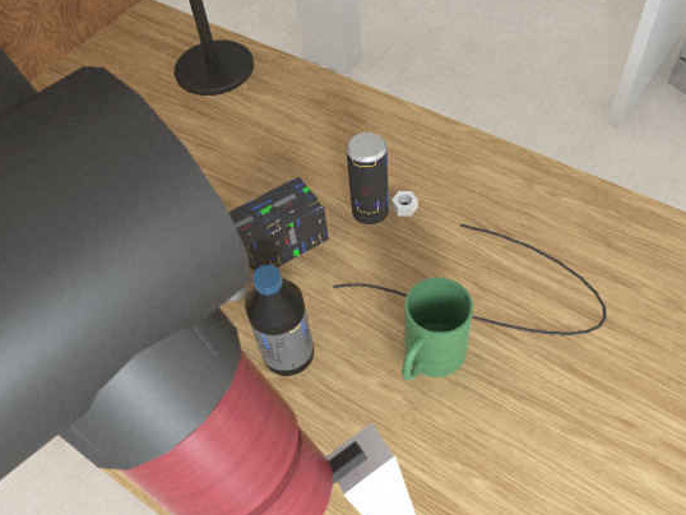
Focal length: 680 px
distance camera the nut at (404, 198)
98.8 centimetres
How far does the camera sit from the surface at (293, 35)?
243.6 centimetres
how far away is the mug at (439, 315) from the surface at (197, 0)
63.9 centimetres
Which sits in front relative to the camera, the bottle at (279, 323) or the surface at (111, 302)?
The surface at (111, 302)
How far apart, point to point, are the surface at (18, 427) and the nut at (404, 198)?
81.7 centimetres
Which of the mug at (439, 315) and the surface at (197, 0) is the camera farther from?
The surface at (197, 0)
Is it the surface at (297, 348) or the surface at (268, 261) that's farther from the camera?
The surface at (268, 261)
